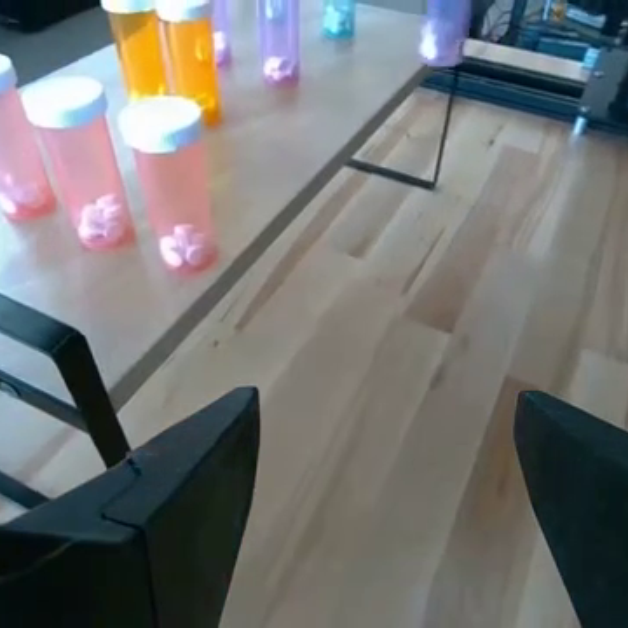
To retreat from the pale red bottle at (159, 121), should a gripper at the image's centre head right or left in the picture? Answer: Right
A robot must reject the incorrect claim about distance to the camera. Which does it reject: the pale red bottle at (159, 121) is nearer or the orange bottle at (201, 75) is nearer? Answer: The orange bottle is nearer
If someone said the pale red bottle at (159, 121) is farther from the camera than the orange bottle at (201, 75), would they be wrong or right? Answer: Wrong
